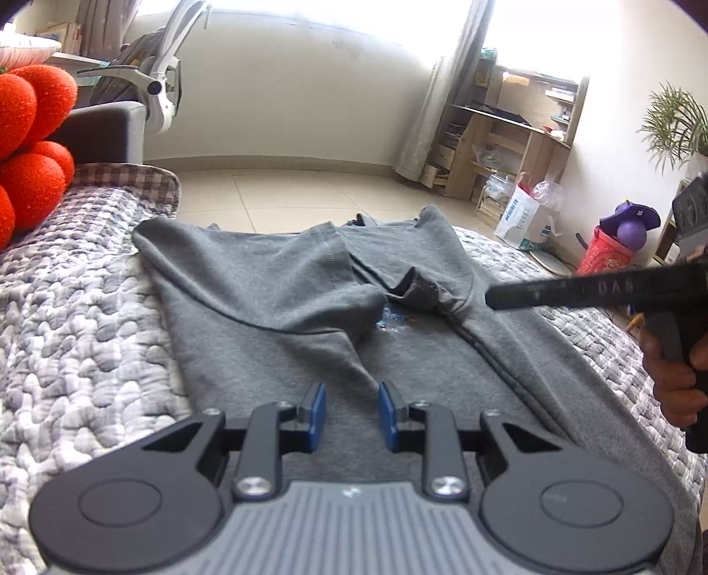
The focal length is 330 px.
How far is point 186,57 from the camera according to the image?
4.400 ft

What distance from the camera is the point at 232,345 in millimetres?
178

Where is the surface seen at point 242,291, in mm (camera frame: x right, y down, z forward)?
(-74, -15, 220)

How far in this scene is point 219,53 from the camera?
4.651ft

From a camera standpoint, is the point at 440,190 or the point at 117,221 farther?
the point at 440,190

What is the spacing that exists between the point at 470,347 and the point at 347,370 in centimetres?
10.6

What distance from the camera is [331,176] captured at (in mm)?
2109

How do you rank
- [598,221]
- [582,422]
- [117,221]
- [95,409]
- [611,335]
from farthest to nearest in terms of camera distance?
1. [598,221]
2. [117,221]
3. [611,335]
4. [582,422]
5. [95,409]

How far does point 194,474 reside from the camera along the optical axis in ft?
0.19

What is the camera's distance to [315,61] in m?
1.69

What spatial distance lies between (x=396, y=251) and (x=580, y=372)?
210 millimetres

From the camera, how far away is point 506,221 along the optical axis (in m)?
1.75

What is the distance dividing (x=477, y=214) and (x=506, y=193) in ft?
0.90

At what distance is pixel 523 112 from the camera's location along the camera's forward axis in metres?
1.84

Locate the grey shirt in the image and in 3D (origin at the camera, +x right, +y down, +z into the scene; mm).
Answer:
(310, 283), at (-29, -21, 238)

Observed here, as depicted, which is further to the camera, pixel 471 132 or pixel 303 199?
pixel 471 132

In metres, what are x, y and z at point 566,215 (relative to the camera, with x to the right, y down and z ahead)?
(1.321, -0.595, 1.652)

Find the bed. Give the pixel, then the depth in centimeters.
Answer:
(80, 310), 17.6 centimeters

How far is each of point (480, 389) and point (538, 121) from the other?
2.39 metres
